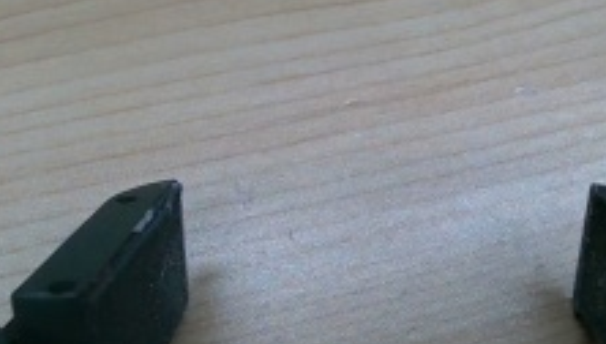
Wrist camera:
How far off is the spot at pixel <342, 189> from whoever took this picture, in centimetres? Round it.
Answer:
15 cm.
How far off is the spot at pixel <487, 165> from whoever took this picture, in centimetres? Round it.
Answer:
15 cm.
How far off is the spot at pixel <263, 337> from whoever took this picture, in centimetres? Round it.
Answer:
13 cm.
